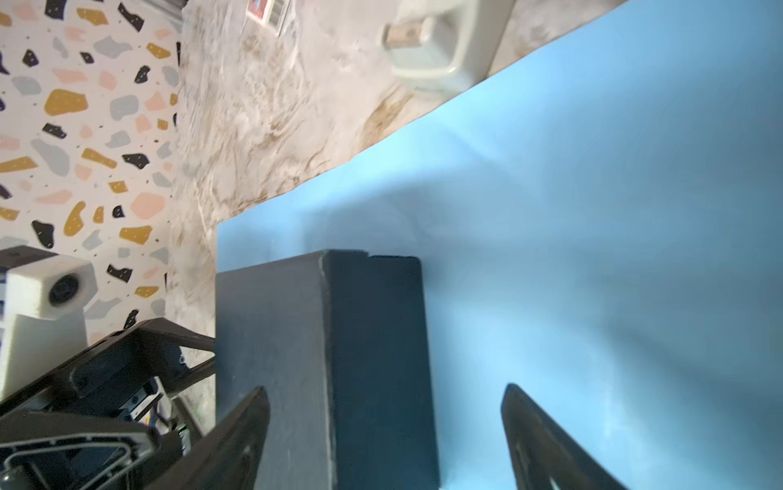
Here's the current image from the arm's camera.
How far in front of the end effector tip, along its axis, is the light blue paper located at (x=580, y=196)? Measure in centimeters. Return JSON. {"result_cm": 5.3}
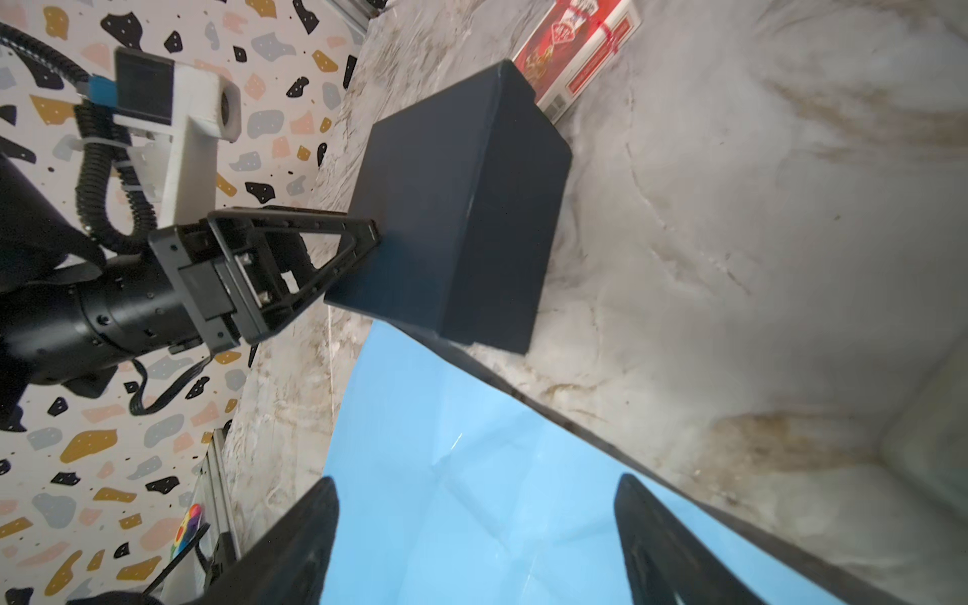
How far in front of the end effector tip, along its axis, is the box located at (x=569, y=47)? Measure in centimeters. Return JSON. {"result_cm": 19.5}
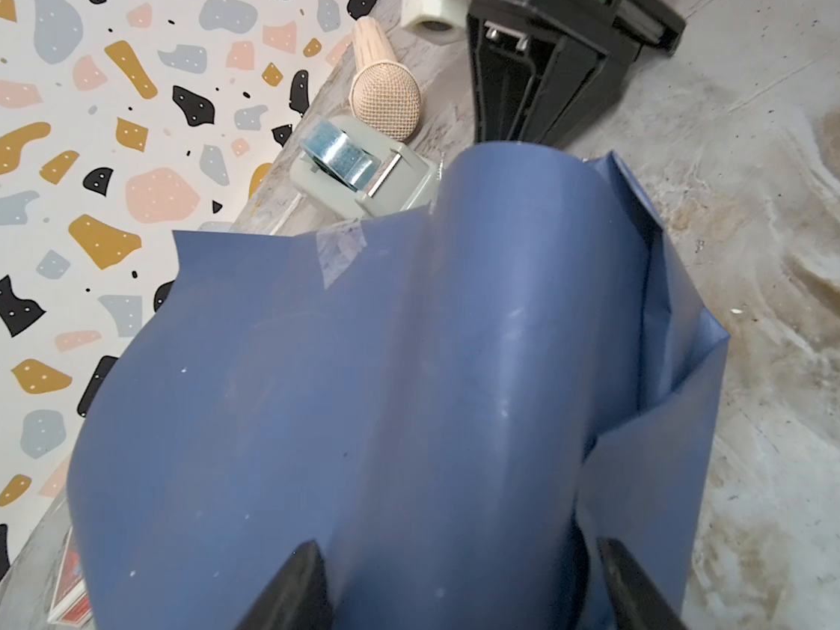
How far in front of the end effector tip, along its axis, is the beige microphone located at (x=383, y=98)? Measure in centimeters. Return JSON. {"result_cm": 28.4}
